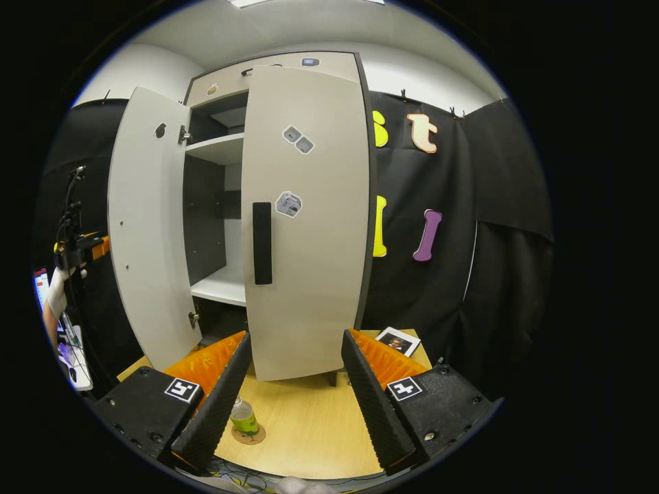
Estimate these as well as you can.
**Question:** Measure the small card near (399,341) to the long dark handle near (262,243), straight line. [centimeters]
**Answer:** 62.3 centimeters

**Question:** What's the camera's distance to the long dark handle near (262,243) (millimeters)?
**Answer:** 336 millimeters

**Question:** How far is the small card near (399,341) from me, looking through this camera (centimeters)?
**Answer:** 64.6 centimeters

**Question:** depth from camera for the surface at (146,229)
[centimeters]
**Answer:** 31.5 centimeters

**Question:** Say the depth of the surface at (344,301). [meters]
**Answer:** 0.451 meters

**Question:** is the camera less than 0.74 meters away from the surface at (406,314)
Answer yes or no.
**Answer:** no

